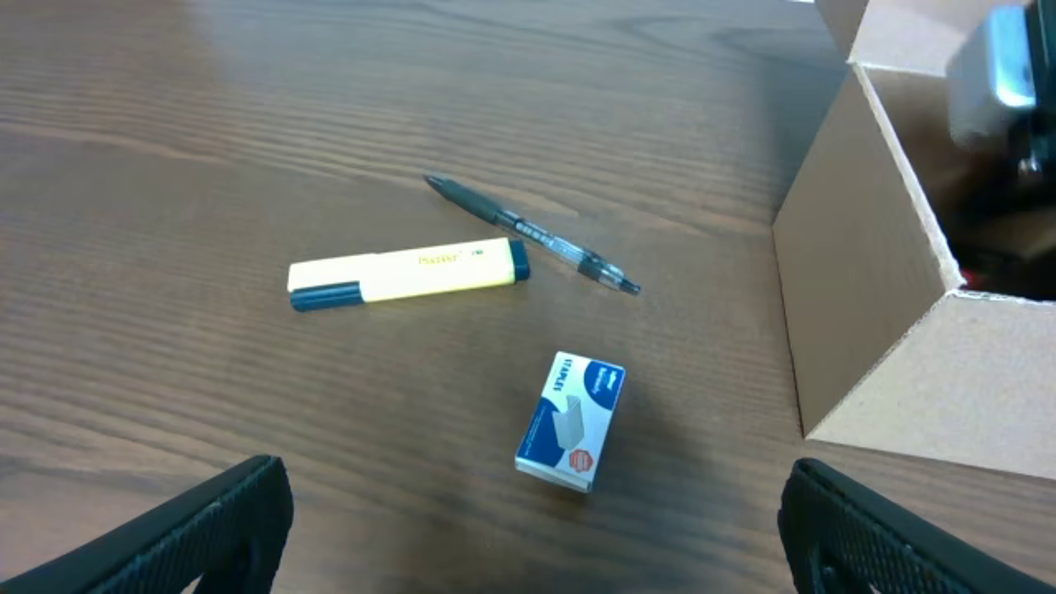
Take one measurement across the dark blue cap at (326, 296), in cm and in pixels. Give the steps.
Physical span ~ 3.3 cm
Endpoints: (290, 301), (361, 292)
Apparent span = sqrt((361 - 290)**2 + (301 - 292)**2) = 72 px
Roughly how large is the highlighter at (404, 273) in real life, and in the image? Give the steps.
Physical span ~ 11.6 cm
Endpoints: (288, 288), (527, 258)
Apparent span = sqrt((527 - 288)**2 + (288 - 258)**2) = 241 px
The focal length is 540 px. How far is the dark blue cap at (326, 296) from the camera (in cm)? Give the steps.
Depth = focal length * physical span / apparent span = 540 * 3.3 / 72 = 24.8 cm
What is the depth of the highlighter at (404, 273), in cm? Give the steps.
Depth = focal length * physical span / apparent span = 540 * 11.6 / 241 = 26.0 cm
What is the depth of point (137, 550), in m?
0.062
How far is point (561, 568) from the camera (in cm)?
19.4
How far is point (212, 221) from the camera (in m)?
0.300
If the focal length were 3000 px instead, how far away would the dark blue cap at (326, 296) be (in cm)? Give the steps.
Depth = focal length * physical span / apparent span = 3000 * 3.3 / 72 = 137.5 cm
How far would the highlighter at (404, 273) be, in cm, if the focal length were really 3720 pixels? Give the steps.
Depth = focal length * physical span / apparent span = 3720 * 11.6 / 241 = 179.1 cm
